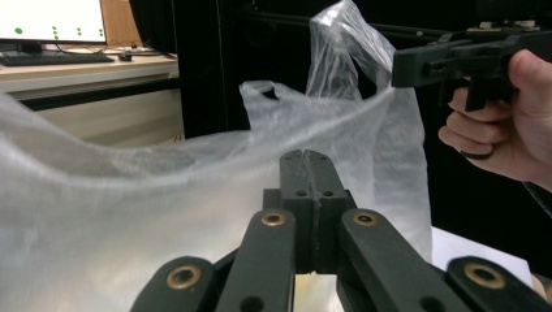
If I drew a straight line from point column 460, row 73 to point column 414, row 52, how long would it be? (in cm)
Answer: Approx. 4.0 cm
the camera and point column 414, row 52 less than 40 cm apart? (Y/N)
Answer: Y
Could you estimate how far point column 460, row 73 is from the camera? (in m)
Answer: Approx. 0.199 m
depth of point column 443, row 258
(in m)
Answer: Approx. 0.484 m
